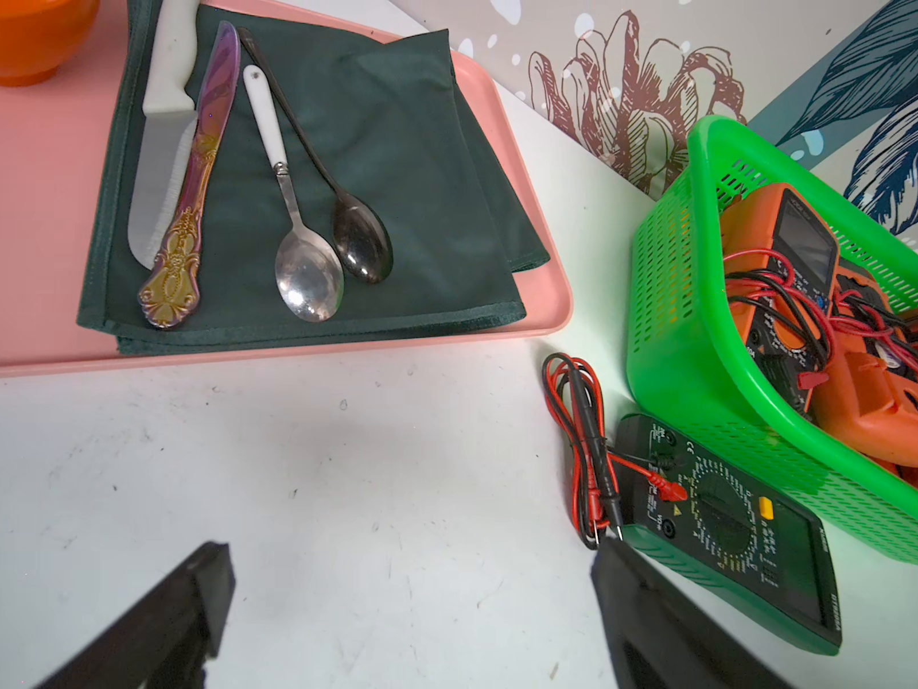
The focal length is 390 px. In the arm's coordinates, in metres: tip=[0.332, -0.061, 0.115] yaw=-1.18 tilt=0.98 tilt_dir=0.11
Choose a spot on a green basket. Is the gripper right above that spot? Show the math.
Green basket: pixel (698, 383)
Spot straight below the gripper: (329, 546)
Error right in the picture ≈ 0.205 m
Error up in the picture ≈ 0.082 m
Picture right, in the arm's axes = (cos(yaw), sin(yaw)) = (cos(-1.18), sin(-1.18)) = (0.381, -0.925)
Picture up, in the arm's axes = (-sin(yaw), cos(yaw)) = (0.925, 0.381)
Move = error right × picture right + error up × picture up = 0.205 × (0.381, -0.925) + 0.082 × (0.925, 0.381) = (0.154, -0.158) m
New position = tip + move = (0.332, -0.061) + (0.154, -0.158) = (0.486, -0.219) m
Length of the move = √(0.154² + (-0.158)²) = 0.221 m
Lined up (within 0.02 m)? 0.221 ≥ 0.02, so no
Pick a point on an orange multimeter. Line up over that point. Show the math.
Orange multimeter: pixel (771, 223)
Spot straight below the gripper: (329, 546)
Error right in the picture ≈ 0.270 m
Error up in the picture ≈ 0.187 m
Picture right, in the arm's axes = (cos(yaw), sin(yaw)) = (cos(-1.18), sin(-1.18)) = (0.381, -0.925)
Picture up, in the arm's axes = (-sin(yaw), cos(yaw)) = (0.925, 0.381)
Move = error right × picture right + error up × picture up = 0.270 × (0.381, -0.925) + 0.187 × (0.925, 0.381) = (0.276, -0.179) m
New position = tip + move = (0.332, -0.061) + (0.276, -0.179) = (0.608, -0.240) m
Length of the move = √(0.276² + (-0.179)²) = 0.329 m
Lined up before the move (within 0.02 m)? 0.329 ≥ 0.02, so no
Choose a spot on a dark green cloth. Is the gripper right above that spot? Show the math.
Dark green cloth: pixel (392, 127)
Spot straight below the gripper: (329, 546)
Error right in the picture ≈ 0.020 m
Error up in the picture ≈ 0.263 m
Picture right, in the arm's axes = (cos(yaw), sin(yaw)) = (cos(-1.18), sin(-1.18)) = (0.381, -0.925)
Picture up, in the arm's axes = (-sin(yaw), cos(yaw)) = (0.925, 0.381)
Move = error right × picture right + error up × picture up = 0.020 × (0.381, -0.925) + 0.263 × (0.925, 0.381) = (0.251, 0.082) m
New position = tip + move = (0.332, -0.061) + (0.251, 0.082) = (0.583, 0.021) m
Length of the move = √(0.251² + 0.082²) = 0.264 m
Lined up (within 0.02 m)? 0.264 ≥ 0.02, so no
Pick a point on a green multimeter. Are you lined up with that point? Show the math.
Green multimeter: pixel (740, 539)
Spot straight below the gripper: (329, 546)
Error right in the picture ≈ 0.252 m
Error up in the picture ≈ 0.002 m
Picture right, in the arm's axes = (cos(yaw), sin(yaw)) = (cos(-1.18), sin(-1.18)) = (0.381, -0.925)
Picture up, in the arm's axes = (-sin(yaw), cos(yaw)) = (0.925, 0.381)
Move = error right × picture right + error up × picture up = 0.252 × (0.381, -0.925) + 0.002 × (0.925, 0.381) = (0.098, -0.232) m
New position = tip + move = (0.332, -0.061) + (0.098, -0.232) = (0.430, -0.293) m
Length of the move = √(0.098² + (-0.232)²) = 0.252 m
Lined up (within 0.02 m)? 0.252 ≥ 0.02, so no
